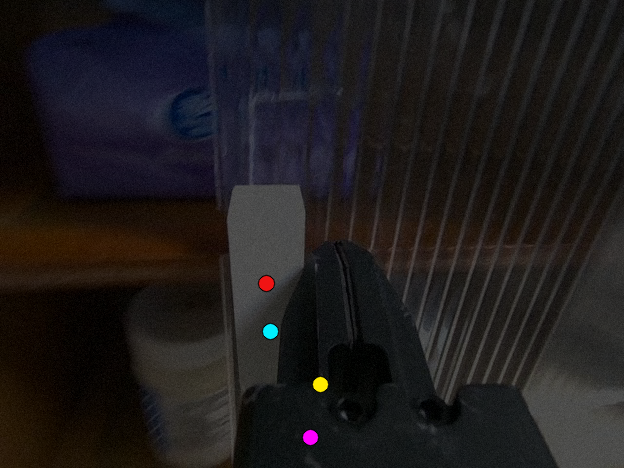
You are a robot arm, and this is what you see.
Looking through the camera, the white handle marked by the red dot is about 3.8 in away.
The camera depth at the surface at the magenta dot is 2.1 in.
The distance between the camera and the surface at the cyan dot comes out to 4.0 in.
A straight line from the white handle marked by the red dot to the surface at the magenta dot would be 1.8 in long.
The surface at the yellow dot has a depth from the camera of 2.5 in.
